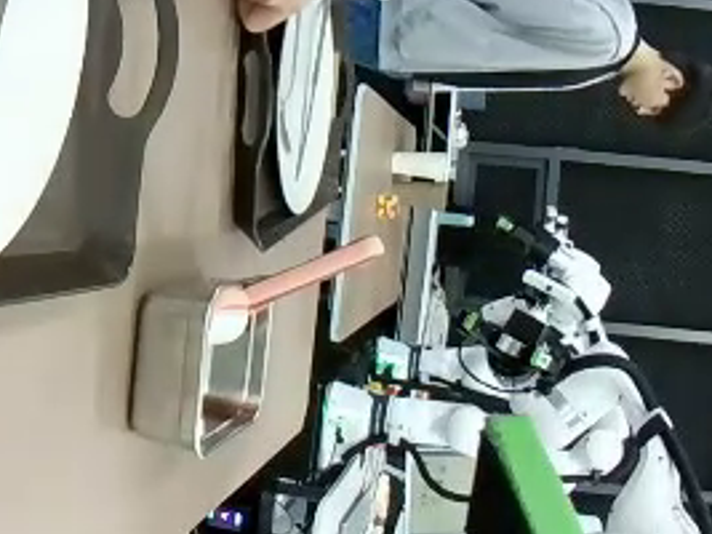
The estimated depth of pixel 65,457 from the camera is 570 mm.
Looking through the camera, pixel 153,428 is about 657 mm away.
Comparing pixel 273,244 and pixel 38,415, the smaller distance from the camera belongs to pixel 38,415.
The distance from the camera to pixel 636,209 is 4356 mm.
